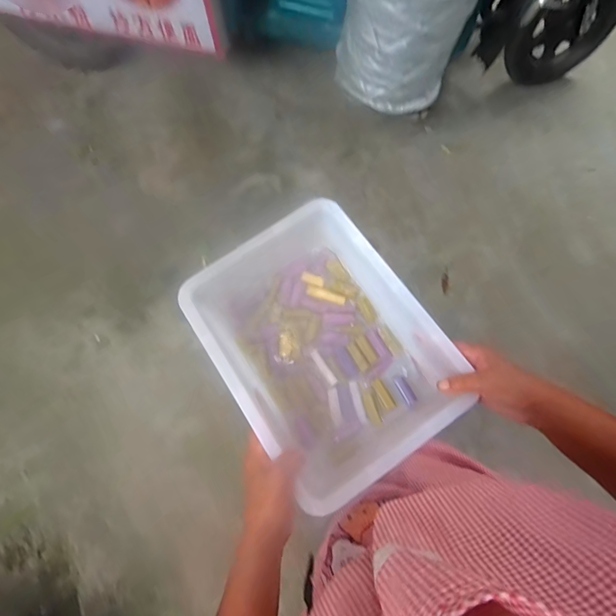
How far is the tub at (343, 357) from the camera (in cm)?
47.6
